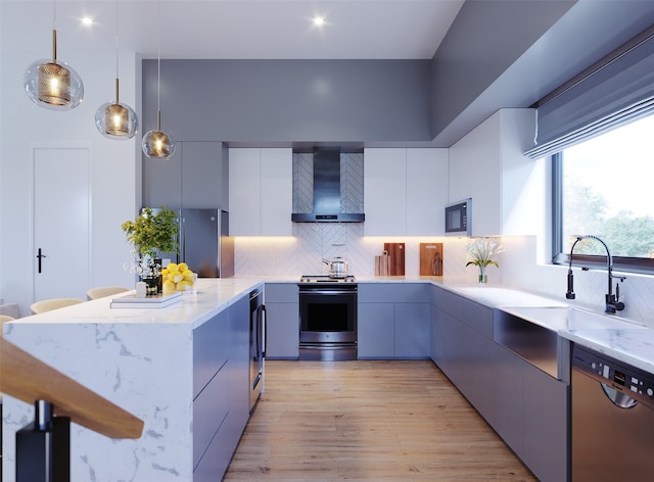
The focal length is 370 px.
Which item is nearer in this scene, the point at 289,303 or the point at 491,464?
the point at 491,464

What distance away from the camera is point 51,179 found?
4.08m

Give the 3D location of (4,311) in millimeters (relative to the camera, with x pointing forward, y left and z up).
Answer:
(3883, 3394, -748)

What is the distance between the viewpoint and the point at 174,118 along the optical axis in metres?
4.06

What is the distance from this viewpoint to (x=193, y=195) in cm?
406

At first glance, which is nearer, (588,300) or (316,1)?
(588,300)

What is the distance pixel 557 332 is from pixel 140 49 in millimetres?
4432

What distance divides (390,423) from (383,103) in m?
3.19

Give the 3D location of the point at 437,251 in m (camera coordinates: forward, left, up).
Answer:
(4.59, -1.38, -0.13)

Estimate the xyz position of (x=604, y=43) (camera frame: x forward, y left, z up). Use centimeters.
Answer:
(203, -153, 109)

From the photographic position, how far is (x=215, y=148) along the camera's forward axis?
4.08m

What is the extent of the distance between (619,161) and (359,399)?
2506mm

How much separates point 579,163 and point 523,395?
173cm

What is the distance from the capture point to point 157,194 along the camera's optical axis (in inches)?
160

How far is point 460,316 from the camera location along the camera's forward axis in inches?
121

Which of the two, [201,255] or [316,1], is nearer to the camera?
[316,1]

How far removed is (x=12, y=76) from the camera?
13.3 feet

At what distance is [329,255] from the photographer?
15.2ft

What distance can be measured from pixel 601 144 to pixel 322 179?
2.64m

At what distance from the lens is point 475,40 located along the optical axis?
9.07 feet

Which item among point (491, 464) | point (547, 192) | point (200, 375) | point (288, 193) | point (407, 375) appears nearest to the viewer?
point (200, 375)

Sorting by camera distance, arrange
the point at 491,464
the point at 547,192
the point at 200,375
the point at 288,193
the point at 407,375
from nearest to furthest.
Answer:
1. the point at 200,375
2. the point at 491,464
3. the point at 547,192
4. the point at 407,375
5. the point at 288,193

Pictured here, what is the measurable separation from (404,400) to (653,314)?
5.95 ft
